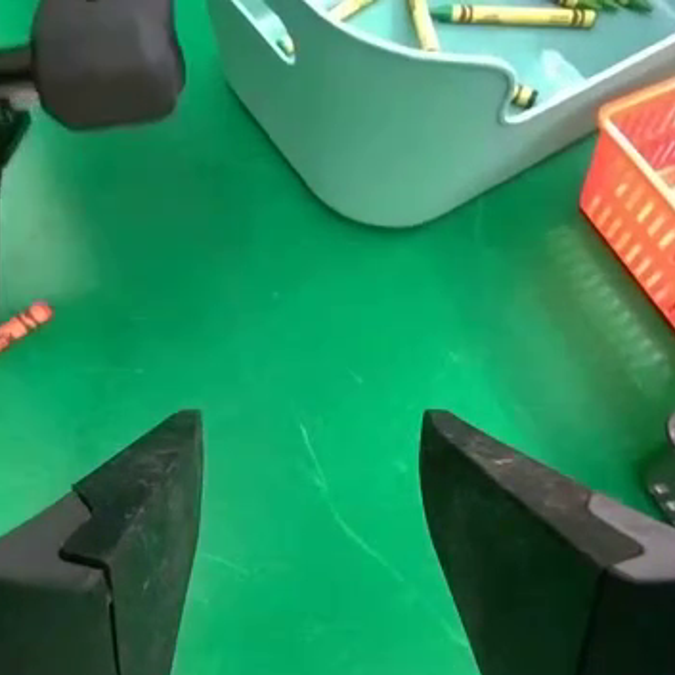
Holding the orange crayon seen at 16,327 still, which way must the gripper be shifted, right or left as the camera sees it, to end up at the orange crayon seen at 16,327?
left
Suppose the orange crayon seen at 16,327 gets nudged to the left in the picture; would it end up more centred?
no
